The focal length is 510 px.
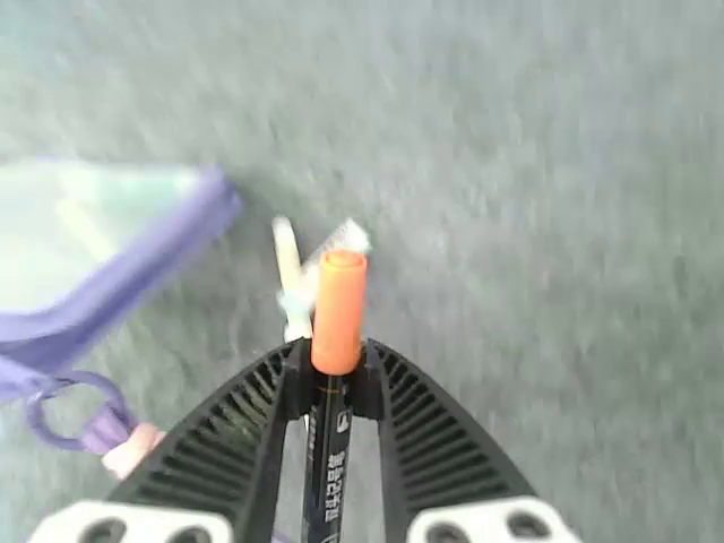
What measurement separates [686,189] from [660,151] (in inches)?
1.00

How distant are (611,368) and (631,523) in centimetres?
7.1

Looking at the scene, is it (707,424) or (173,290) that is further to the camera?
(173,290)

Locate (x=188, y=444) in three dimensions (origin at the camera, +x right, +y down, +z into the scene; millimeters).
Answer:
(-32, 30, 89)

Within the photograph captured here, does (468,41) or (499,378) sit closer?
(499,378)

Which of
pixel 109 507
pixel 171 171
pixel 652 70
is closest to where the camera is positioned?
pixel 109 507

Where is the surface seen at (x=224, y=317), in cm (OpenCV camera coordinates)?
(-8.6, 2.6, 29.5)

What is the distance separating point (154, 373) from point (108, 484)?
0.207ft

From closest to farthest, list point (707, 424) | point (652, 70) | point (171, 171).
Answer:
point (707, 424)
point (652, 70)
point (171, 171)

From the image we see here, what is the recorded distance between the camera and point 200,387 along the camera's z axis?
0.286 metres

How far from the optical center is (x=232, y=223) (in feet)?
1.014

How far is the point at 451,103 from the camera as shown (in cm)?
30.5

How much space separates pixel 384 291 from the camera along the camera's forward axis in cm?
28.4

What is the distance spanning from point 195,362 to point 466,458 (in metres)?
0.234

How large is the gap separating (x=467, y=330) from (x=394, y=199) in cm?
8.7

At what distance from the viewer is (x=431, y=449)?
0.307 feet

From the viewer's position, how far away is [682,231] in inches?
10.55

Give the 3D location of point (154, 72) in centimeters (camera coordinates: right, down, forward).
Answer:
(-14.7, -13.4, 34.4)

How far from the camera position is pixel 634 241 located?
270 mm

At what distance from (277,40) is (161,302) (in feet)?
0.603

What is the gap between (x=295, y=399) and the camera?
0.379 ft

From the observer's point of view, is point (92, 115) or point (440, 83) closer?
point (440, 83)

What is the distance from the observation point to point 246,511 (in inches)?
3.06
